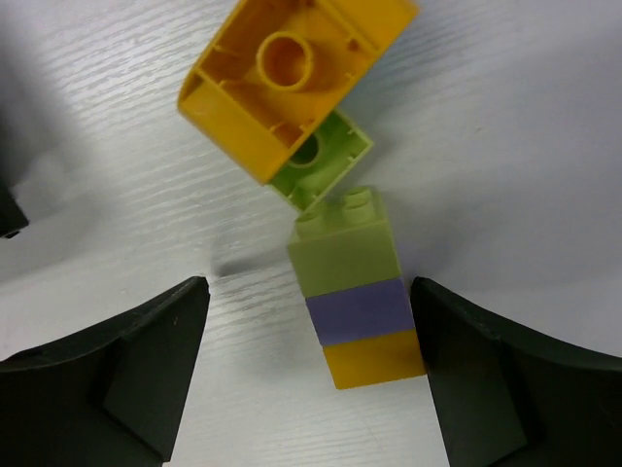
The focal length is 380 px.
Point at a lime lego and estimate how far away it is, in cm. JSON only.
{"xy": [323, 161], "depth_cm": 11.5}
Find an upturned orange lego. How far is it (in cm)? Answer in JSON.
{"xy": [293, 73], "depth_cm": 9.3}
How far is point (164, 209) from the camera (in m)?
0.148
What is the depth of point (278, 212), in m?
0.144
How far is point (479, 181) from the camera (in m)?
0.133
